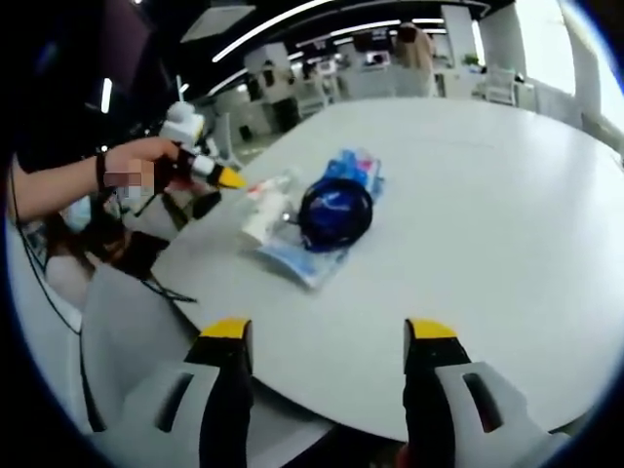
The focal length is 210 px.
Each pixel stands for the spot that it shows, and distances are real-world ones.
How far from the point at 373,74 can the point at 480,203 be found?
2820 millimetres

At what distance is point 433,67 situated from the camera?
73.10 inches

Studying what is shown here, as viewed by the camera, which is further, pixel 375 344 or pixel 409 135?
pixel 409 135

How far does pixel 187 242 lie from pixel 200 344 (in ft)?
1.430

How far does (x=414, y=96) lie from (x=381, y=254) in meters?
2.787

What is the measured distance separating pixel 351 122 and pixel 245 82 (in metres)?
4.056

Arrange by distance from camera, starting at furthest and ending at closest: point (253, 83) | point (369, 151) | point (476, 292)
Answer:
1. point (253, 83)
2. point (369, 151)
3. point (476, 292)

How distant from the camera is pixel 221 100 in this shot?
3.591 m

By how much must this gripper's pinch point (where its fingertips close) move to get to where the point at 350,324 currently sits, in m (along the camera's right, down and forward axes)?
(0.019, 0.045, 0.071)

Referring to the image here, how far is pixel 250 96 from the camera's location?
11.042 ft

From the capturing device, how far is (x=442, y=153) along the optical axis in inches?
14.86

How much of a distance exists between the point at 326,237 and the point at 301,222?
40 mm

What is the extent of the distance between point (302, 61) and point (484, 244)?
3.953 metres

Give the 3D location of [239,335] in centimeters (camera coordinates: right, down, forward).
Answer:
(-3.9, 5.1, 8.3)

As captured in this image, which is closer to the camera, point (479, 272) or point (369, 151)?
point (479, 272)

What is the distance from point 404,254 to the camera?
24.0 cm

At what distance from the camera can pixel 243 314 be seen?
24.2 centimetres

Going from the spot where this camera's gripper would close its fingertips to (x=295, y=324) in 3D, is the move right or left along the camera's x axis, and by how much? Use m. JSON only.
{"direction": "left", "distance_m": 0.040}

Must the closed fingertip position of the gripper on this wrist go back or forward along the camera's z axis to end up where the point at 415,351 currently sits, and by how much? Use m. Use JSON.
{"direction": "back", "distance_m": 0.056}

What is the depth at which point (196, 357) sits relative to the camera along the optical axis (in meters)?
0.062

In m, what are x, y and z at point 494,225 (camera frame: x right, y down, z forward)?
(0.244, -0.004, 0.217)

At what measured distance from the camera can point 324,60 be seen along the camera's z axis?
8.645 feet

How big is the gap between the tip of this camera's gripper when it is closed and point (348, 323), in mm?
86

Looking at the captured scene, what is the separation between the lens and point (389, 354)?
163mm

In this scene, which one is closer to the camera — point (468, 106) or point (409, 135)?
point (409, 135)

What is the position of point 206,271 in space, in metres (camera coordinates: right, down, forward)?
(-0.207, 0.077, 0.325)

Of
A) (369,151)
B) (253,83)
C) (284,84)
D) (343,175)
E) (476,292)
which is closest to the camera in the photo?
(476,292)
